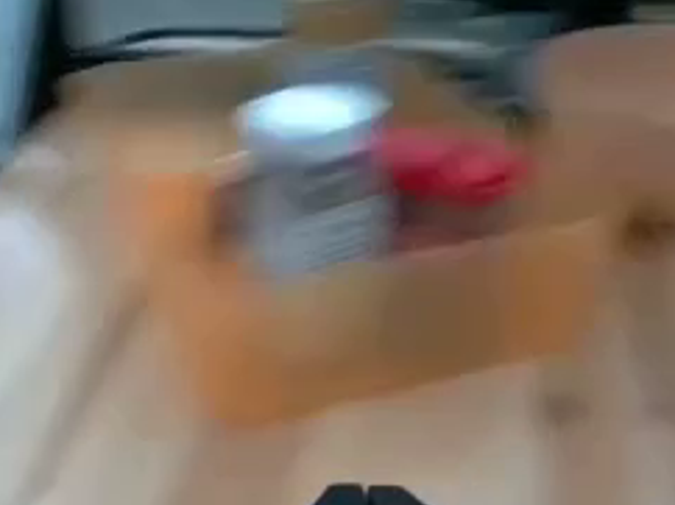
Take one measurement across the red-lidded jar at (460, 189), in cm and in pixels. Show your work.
Actual span ≈ 4.7 cm
Edge pixels: (394, 189), (514, 189)
Span in pixels = 514 − 394 = 120 px
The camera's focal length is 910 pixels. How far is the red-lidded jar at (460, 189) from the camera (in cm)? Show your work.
Depth = focal length × actual span ÷ span in pixels = 910 × 4.7 ÷ 120 = 35.6 cm
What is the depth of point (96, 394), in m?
0.389
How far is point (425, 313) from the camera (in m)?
0.350
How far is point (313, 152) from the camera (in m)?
0.331
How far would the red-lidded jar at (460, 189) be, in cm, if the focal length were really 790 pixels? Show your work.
Depth = focal length × actual span ÷ span in pixels = 790 × 4.7 ÷ 120 = 30.9 cm
